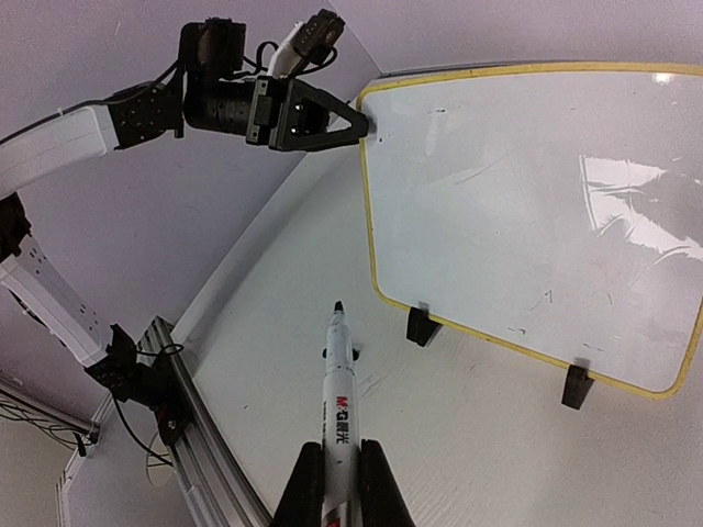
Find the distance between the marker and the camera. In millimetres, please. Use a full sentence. The distance between the camera and the marker comes out to 101 millimetres.
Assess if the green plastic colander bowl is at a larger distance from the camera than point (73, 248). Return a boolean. I can't spot any green plastic colander bowl.
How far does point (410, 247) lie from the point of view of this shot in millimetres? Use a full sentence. Point (410, 247) has a depth from the camera of 339 millimetres.
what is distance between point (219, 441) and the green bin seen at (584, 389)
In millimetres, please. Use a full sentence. This photo doesn't show any green bin.
